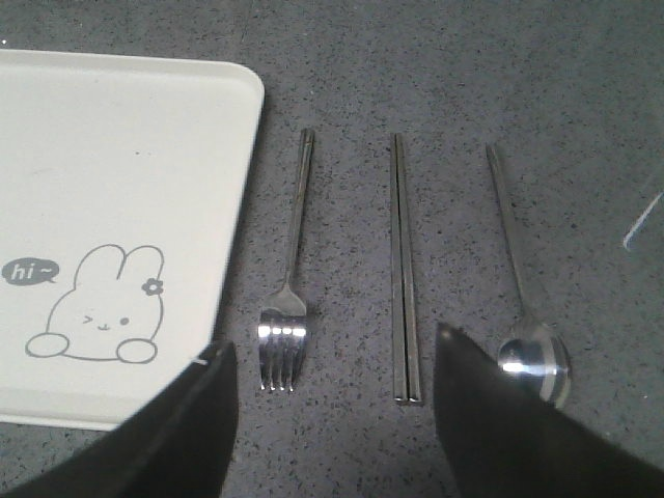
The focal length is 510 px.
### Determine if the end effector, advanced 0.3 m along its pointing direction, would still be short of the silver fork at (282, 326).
Nope

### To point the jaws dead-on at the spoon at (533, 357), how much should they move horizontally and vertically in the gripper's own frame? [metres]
The gripper should go 0.102 m right and 0.081 m down.

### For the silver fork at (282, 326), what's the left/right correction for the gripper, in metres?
Just about 0.029 m left.

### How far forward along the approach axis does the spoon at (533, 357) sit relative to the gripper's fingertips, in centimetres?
The spoon at (533, 357): 13.1 cm.

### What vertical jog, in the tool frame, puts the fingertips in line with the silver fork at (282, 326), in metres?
Move 0.069 m down.

